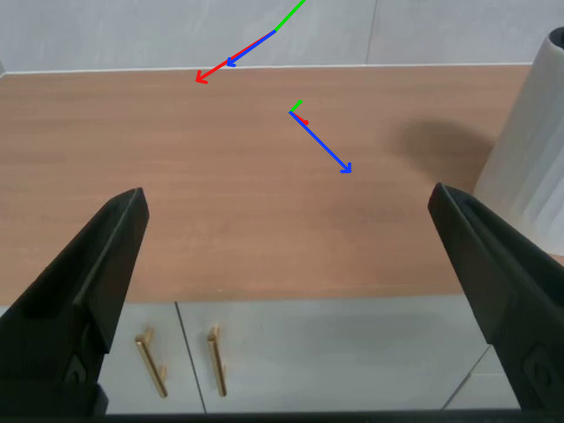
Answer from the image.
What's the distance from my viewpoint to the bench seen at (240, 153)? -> 55.2 centimeters
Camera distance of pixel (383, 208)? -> 47.0 centimeters
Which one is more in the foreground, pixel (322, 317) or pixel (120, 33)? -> pixel (322, 317)
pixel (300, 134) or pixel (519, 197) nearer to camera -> pixel (519, 197)
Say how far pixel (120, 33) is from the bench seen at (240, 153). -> 40.5 centimeters
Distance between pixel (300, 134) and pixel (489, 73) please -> 48.7 centimeters
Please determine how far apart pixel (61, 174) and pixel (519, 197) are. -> 55.5 centimeters
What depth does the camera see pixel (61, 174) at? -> 50.0 centimeters
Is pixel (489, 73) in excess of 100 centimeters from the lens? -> nope
